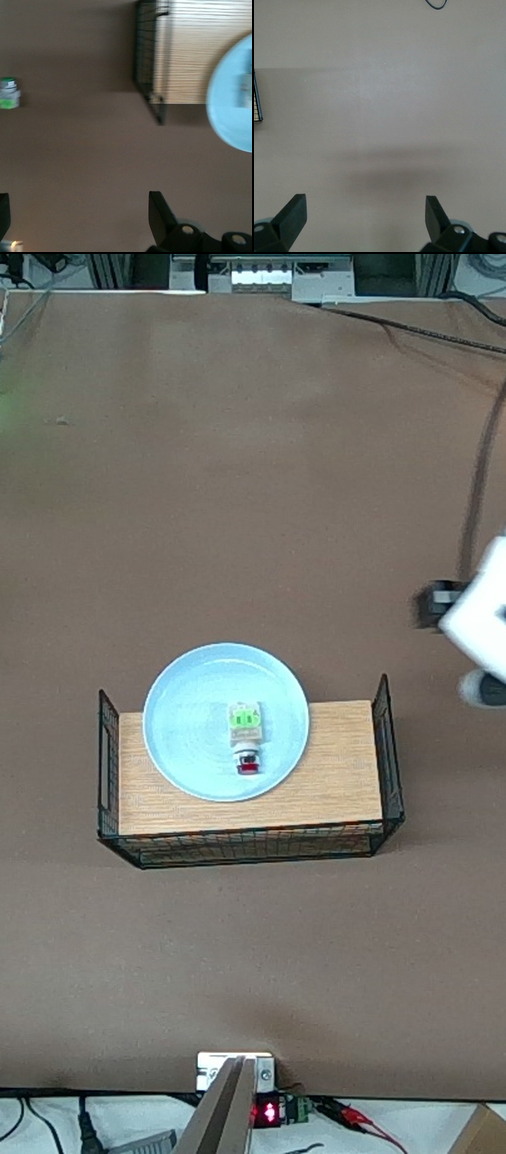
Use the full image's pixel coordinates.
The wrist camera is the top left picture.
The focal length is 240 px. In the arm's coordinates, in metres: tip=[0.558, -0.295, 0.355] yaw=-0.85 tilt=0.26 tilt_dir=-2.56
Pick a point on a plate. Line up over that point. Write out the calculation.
Plate: at (240, 118)
Where the gripper would land: (96, 80)
Offset right in the picture ≈ 0.223 m
Offset up in the picture ≈ -0.024 m
Picture right, in the arm's axes = (cos(yaw), sin(yaw)) = (cos(-0.85), sin(-0.85)) = (0.660, -0.751)
Picture up, in the arm's axes = (-sin(yaw), cos(yaw)) = (0.751, 0.660)
Move = offset right × picture right + offset up × picture up = 0.223 × (0.660, -0.751) + (-0.024) × (0.751, 0.660) = (0.129, -0.183) m
New position = tip + move = (0.558, -0.295) + (0.129, -0.183) = (0.687, -0.478) m
Length of the move = √(0.129² + (-0.183)²) = 0.224 m
Lined up to begin with (within 0.02 m)? 0.224 ≥ 0.02, so no
